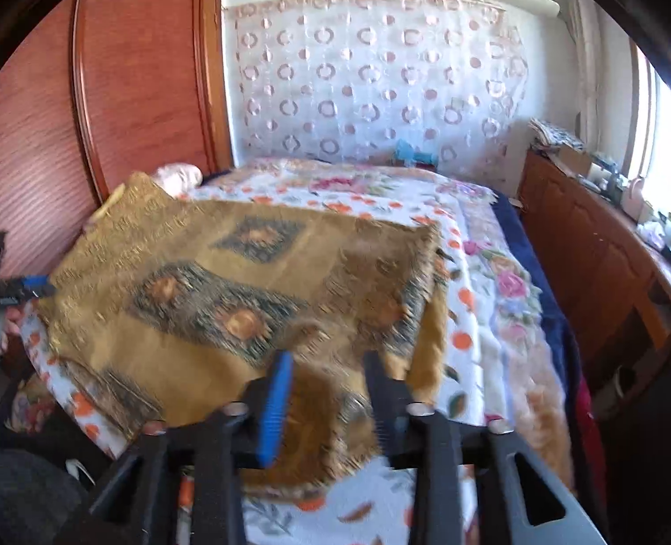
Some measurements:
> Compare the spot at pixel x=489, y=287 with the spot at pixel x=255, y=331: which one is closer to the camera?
the spot at pixel x=255, y=331
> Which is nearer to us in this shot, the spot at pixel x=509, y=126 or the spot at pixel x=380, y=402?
the spot at pixel x=380, y=402
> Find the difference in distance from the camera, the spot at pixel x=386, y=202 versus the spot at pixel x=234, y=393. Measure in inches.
10.3 inches
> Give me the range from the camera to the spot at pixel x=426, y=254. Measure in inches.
11.1 inches
